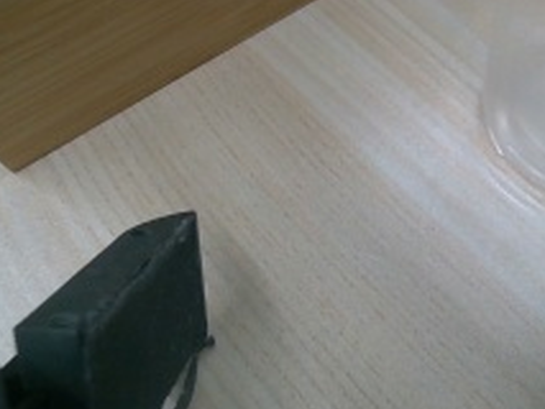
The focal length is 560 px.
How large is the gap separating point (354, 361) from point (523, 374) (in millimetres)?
30

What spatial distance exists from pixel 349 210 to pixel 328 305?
0.020m

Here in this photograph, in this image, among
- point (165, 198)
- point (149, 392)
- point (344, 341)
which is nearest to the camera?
point (149, 392)

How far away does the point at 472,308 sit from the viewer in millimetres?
98

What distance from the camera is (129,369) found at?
70 millimetres

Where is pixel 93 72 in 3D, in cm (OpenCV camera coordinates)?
(-3.6, -2.7, 12.2)

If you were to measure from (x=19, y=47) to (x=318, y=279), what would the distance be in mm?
69

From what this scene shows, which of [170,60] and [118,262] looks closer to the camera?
[118,262]

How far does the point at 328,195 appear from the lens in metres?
0.115

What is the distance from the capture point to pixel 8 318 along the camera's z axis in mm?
112

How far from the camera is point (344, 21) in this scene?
139 mm

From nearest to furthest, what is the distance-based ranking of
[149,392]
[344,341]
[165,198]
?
[149,392] → [344,341] → [165,198]

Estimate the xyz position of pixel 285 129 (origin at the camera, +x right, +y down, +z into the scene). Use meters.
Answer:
(0.003, -0.017, 0.125)

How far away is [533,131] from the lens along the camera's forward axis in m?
0.101

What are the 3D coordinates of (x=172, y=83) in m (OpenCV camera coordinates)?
(-0.023, -0.028, 0.136)

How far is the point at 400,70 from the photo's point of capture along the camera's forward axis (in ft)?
0.422

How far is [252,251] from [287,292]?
11mm

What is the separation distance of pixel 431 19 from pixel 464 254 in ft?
0.214

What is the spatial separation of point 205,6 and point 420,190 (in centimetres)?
6.2

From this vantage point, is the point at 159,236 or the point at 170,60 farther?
the point at 170,60

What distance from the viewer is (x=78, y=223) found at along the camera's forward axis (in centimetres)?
12.1

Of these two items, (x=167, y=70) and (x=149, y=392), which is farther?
(x=167, y=70)

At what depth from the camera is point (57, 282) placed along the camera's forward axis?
0.115 m
